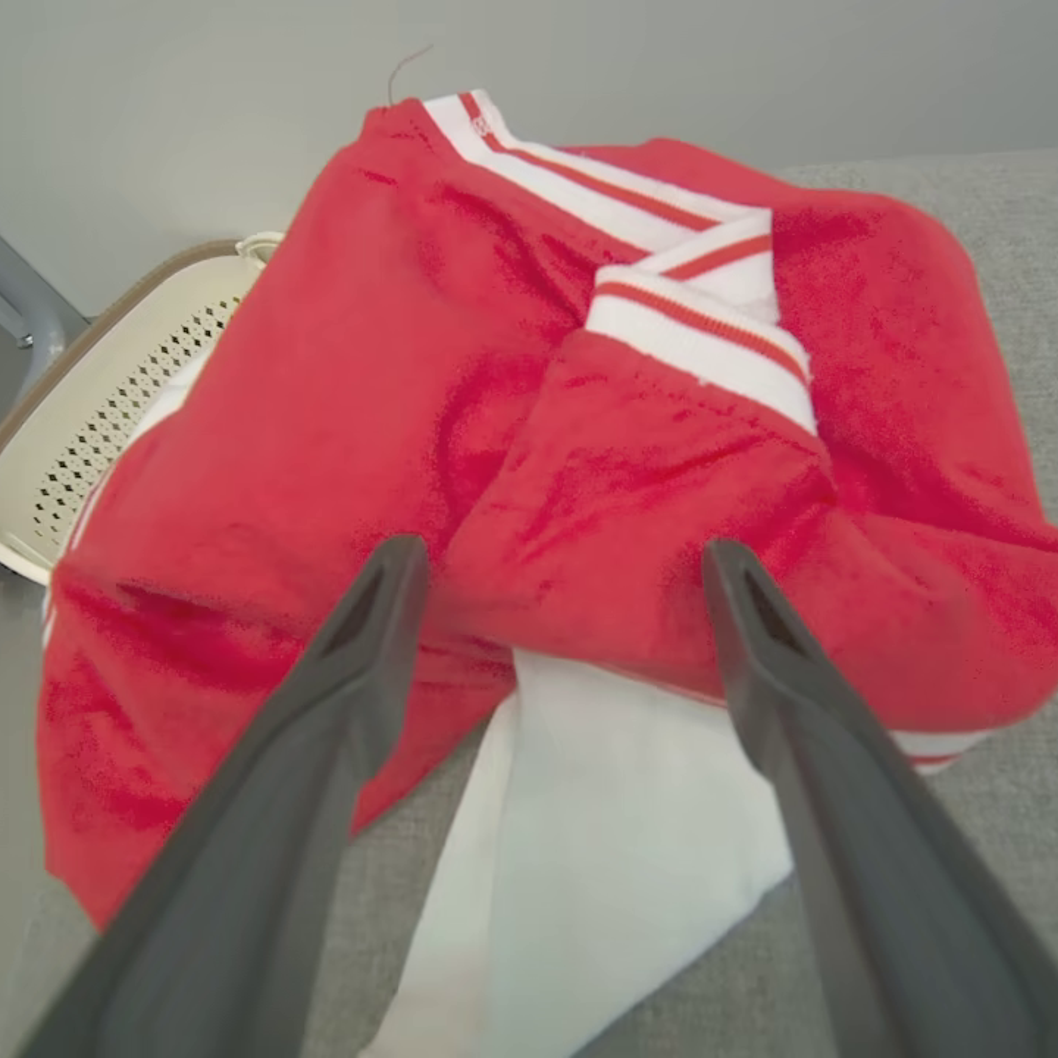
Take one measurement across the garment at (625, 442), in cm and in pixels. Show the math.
Actual span ≈ 19.3 cm
Edges: (70, 546), (1004, 372)
Apparent span = sqrt((1004 - 70)^2 + (546 - 372)^2) = 950 px
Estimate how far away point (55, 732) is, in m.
0.157
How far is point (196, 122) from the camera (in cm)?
51.0
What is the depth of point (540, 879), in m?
0.125
